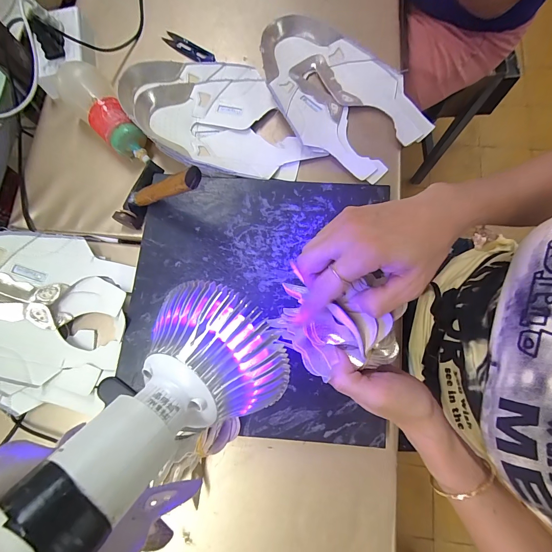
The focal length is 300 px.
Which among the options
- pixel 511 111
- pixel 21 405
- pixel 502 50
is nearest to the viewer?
pixel 21 405

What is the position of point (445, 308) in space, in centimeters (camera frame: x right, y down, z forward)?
(20.7, 4.0, 36.7)

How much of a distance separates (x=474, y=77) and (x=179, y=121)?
2.084ft

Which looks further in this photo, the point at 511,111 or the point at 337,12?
the point at 511,111

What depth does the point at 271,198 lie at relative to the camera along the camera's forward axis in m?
0.383

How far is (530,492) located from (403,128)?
41.4 cm

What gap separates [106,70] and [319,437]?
57.9 cm

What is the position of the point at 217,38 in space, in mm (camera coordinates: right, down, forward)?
(-89, -362, 458)

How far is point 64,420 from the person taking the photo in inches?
14.09

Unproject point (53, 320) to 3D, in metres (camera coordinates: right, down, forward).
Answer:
(-0.270, 0.054, 0.364)

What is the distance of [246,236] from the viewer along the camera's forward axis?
1.225ft

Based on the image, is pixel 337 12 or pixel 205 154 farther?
pixel 337 12

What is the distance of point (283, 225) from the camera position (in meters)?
0.375

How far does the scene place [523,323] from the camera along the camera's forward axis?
0.208 meters

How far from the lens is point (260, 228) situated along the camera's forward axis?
0.375m

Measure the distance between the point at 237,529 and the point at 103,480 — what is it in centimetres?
30.4

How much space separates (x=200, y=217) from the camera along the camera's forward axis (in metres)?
0.381

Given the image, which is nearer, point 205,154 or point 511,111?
point 205,154

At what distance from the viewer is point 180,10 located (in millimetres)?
470

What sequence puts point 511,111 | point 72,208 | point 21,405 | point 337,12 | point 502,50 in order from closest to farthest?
point 21,405 < point 72,208 < point 337,12 < point 502,50 < point 511,111

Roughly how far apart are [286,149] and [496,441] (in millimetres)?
383

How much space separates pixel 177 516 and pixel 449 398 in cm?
33.4

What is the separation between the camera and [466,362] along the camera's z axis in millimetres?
309
